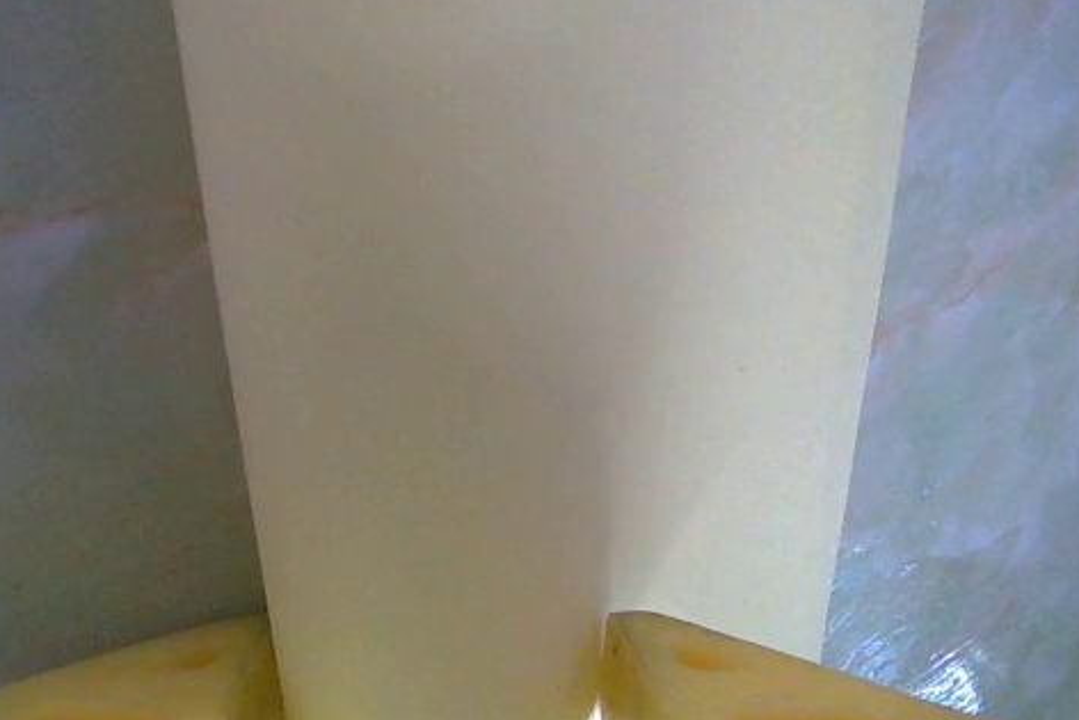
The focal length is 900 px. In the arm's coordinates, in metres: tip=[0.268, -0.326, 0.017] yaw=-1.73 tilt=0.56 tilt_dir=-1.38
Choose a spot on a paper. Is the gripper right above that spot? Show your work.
Paper: pixel (547, 229)
Spot straight below the gripper: (442, 600)
Error right in the image ≈ 0.011 m
Error up in the image ≈ 0.039 m
Image right, in the arm's axes = (cos(yaw), sin(yaw)) = (cos(-1.73), sin(-1.73)) = (-0.159, -0.987)
Image up, in the arm's axes = (-sin(yaw), cos(yaw)) = (0.987, -0.159)
Move = error right × image right + error up × image up = 0.011 × (-0.159, -0.987) + 0.039 × (0.987, -0.159) = (0.037, -0.017) m
Target = tip + move = (0.268, -0.326) + (0.037, -0.017) = (0.305, -0.343) m
Distance to move = √(0.037² + (-0.017)²) = 0.041 m
Lined up (within 0.02 m)? 0.041 ≥ 0.02, so no
